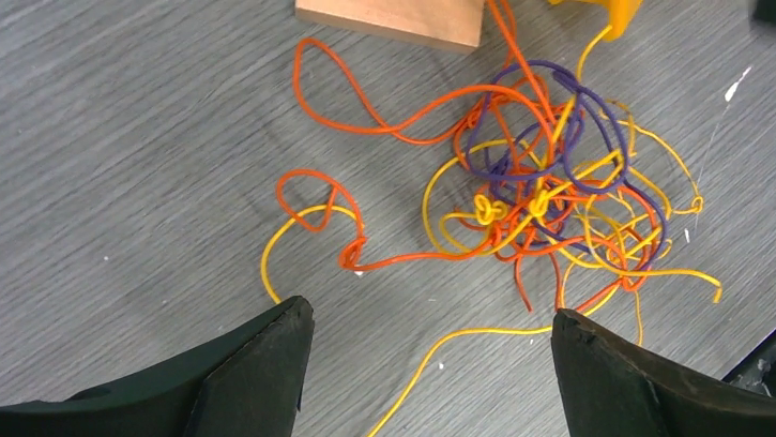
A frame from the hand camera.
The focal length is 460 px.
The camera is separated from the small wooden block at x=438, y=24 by 0.190 m.
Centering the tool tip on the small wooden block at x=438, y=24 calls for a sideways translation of 0.003 m to the right.
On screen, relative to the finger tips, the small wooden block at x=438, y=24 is higher.
